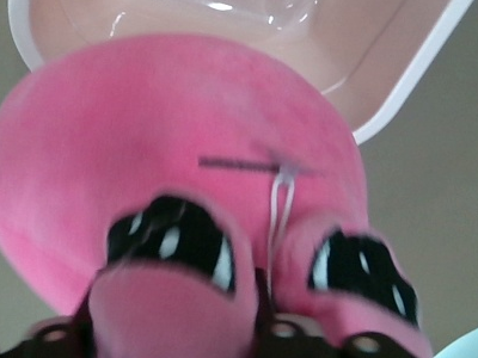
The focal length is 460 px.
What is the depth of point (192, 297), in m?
0.119
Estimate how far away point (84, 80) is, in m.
0.194
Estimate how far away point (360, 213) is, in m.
0.181
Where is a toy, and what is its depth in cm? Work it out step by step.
Pixel: (158, 166)
Edge pixels: (4, 253), (365, 183)
Size in the image = sqrt((365 - 4)^2 + (253 - 183)^2) = 368 px
Real size: about 15.1 cm
Distance from the camera = focal length * real size / size in the image = 460 * 15.1 / 368 = 18.9 cm
